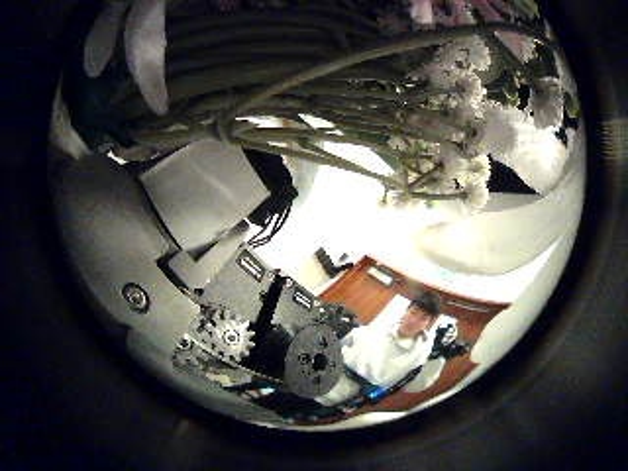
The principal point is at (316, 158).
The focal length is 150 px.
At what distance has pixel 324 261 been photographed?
4.199 ft

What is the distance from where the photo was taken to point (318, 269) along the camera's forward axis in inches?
50.22

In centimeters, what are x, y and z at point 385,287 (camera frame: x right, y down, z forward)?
(68.8, 127.2, 107.7)

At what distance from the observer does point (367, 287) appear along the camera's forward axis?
3.803ft

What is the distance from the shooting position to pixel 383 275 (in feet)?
3.899

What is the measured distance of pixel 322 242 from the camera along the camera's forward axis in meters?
1.330

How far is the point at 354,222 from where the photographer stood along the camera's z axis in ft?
5.110

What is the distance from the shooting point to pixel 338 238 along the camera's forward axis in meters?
1.438

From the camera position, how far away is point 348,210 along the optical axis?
1.515 metres

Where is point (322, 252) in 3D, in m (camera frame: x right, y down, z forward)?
(0.063, 0.896, 1.285)

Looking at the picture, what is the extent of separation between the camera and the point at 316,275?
4.136 feet
